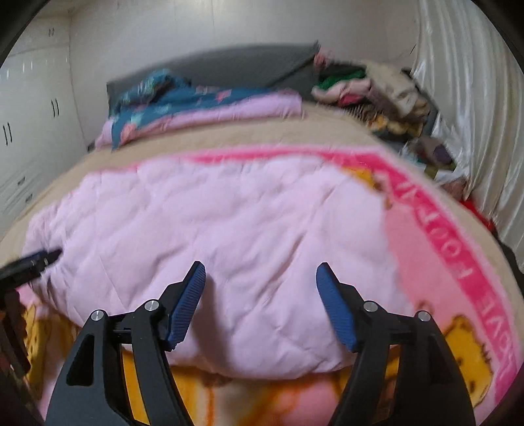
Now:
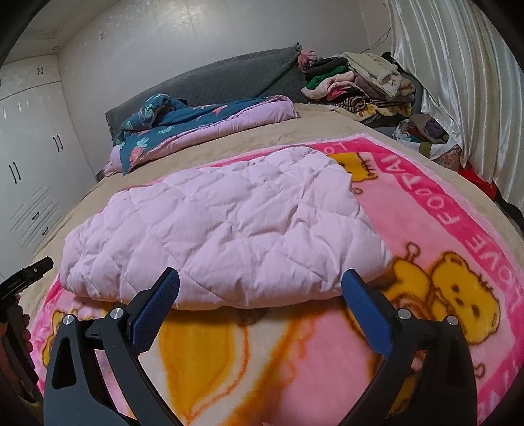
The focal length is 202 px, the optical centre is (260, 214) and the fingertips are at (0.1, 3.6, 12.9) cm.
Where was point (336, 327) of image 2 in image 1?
[322, 402]
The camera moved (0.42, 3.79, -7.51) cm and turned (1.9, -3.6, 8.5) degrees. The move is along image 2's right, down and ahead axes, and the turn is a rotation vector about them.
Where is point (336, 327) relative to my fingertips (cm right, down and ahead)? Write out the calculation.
In image 1: (322, 402)
Lens distortion: too large to triangulate
Depth ≈ 17.3 cm
Right of the camera ≈ 7.8 cm
Down from the camera ≈ 11.5 cm
From the fingertips = (right, down, depth) - fingertips = (7.8, 11.5, 17.3) - (0.1, 3.6, 12.9) = (7.7, 7.9, 4.4) cm
Between the fingers? no
